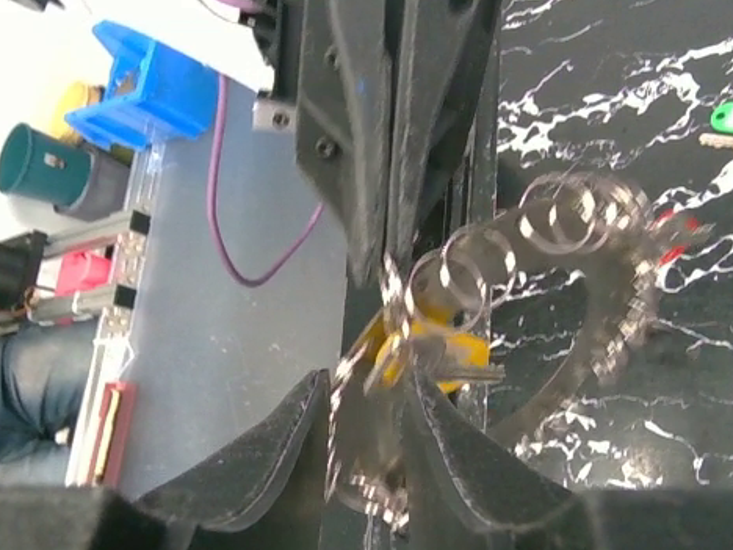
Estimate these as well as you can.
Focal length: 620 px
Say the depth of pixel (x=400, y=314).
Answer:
165mm
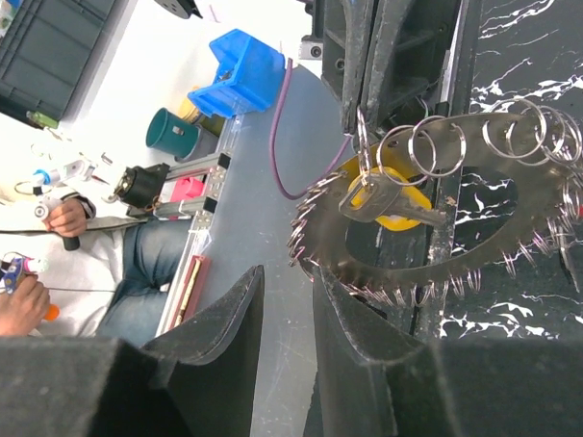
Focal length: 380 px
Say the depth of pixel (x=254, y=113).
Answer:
869mm
